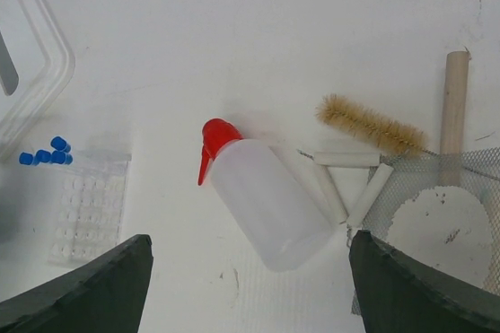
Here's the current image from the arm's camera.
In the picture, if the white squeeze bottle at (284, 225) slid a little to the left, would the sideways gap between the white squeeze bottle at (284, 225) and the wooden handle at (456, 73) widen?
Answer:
yes
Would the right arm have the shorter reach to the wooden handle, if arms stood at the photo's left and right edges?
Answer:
yes
